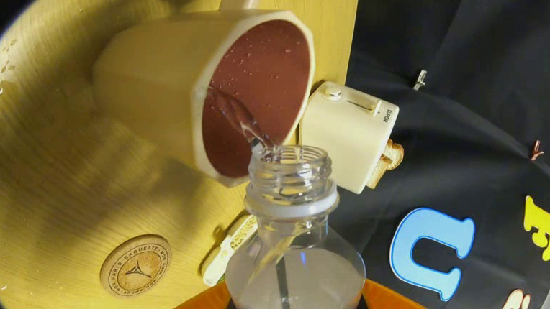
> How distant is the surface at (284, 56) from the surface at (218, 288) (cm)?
14.8 cm
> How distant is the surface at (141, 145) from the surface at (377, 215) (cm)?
68.5 cm
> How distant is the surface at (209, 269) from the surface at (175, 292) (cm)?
7.1 cm
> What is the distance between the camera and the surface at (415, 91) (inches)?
36.7 in
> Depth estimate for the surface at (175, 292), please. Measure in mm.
257 mm
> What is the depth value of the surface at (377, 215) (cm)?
65.4 cm
